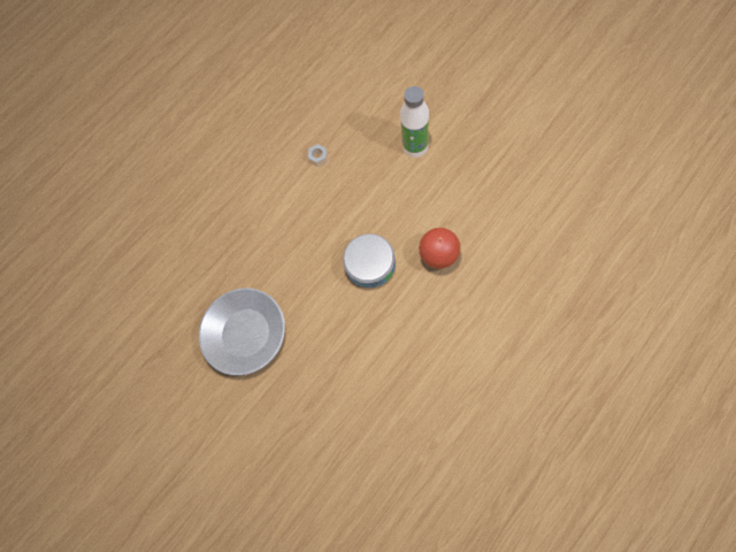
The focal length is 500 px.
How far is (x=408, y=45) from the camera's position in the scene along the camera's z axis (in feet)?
3.191

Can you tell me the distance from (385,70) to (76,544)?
0.943 m

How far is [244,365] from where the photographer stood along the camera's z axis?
793 millimetres

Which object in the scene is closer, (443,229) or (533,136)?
(443,229)

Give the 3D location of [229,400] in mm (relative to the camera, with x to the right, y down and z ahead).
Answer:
(-218, 196, 791)

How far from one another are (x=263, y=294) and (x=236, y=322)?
6.6cm

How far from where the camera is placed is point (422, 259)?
799 millimetres

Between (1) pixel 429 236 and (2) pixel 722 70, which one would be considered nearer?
(1) pixel 429 236

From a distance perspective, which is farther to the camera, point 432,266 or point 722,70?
point 722,70

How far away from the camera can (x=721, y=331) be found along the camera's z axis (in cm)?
74.7

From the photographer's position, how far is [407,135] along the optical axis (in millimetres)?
834

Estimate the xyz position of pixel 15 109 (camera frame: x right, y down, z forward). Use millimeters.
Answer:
(-718, -339, 1024)

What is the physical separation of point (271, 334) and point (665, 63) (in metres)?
0.840

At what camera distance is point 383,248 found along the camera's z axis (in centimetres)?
80.7

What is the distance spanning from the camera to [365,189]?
2.900 feet

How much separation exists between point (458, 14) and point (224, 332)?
0.749 metres

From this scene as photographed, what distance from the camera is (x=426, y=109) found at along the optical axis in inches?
31.23
